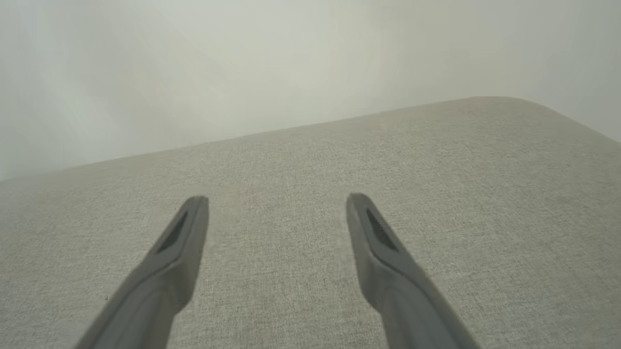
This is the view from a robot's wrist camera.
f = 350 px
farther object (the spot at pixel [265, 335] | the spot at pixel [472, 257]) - the spot at pixel [472, 257]
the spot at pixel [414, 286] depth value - 0.075 meters
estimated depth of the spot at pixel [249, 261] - 0.227 meters
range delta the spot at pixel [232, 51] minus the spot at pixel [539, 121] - 0.160 meters
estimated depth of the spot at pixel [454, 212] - 0.249 meters
